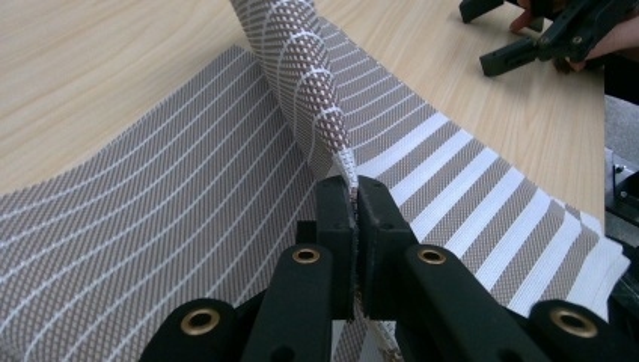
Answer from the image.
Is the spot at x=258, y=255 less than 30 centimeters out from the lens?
yes

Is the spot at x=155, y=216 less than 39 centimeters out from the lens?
yes

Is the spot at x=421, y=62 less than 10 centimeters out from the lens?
no

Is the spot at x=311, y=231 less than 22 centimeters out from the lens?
yes

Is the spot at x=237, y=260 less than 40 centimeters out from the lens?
yes

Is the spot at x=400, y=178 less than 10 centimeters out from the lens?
no

